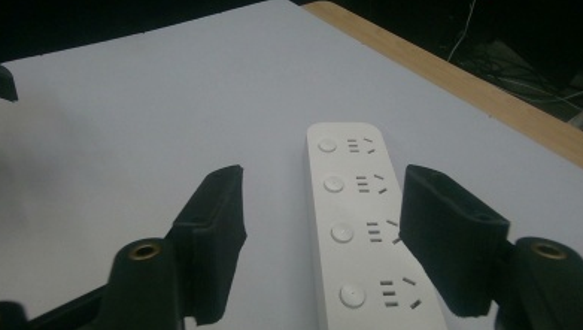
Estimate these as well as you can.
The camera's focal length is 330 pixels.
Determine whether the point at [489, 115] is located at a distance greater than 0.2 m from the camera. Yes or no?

yes

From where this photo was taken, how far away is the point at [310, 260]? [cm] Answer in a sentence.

The point at [310, 260] lies at roughly 23.8 cm from the camera.

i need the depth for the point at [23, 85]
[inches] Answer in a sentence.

The camera sees the point at [23, 85] at a depth of 14.2 in.

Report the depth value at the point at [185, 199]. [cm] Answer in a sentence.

The point at [185, 199] has a depth from the camera of 26.9 cm.

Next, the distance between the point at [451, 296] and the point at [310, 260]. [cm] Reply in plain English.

Straight-line distance, the point at [451, 296] to the point at [310, 260]: 16.6 cm.

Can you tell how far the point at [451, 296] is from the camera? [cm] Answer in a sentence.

In this image, the depth of the point at [451, 296] is roughly 7.8 cm.

